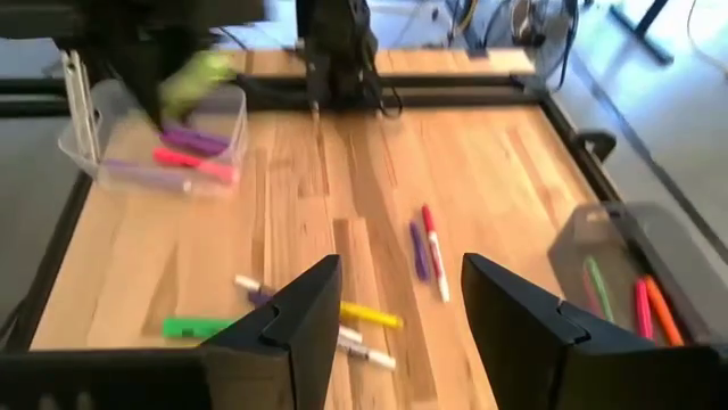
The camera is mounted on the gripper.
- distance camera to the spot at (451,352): 0.40 metres
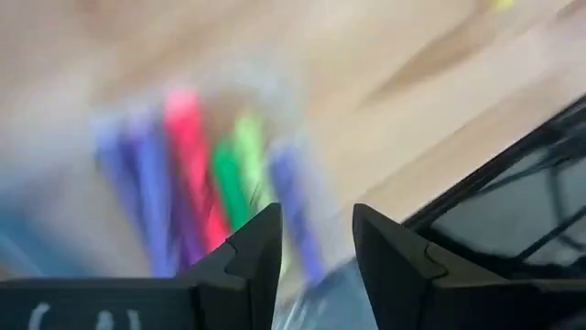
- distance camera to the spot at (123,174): 0.20 metres
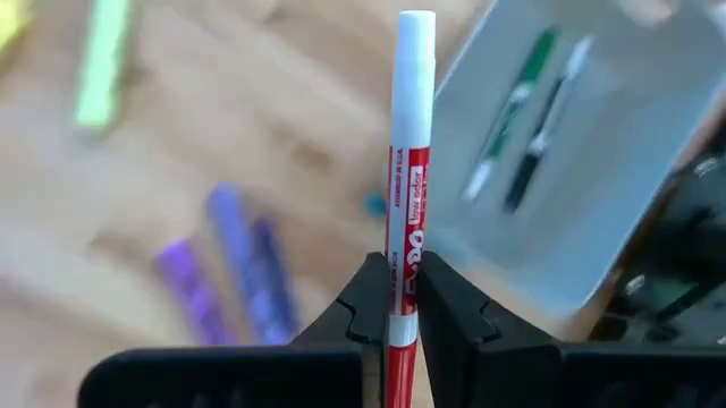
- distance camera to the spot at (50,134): 0.22 metres
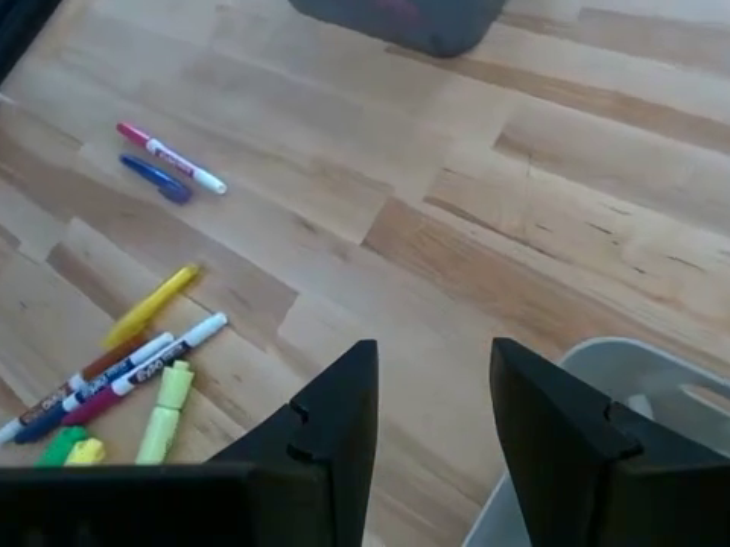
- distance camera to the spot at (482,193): 0.29 metres
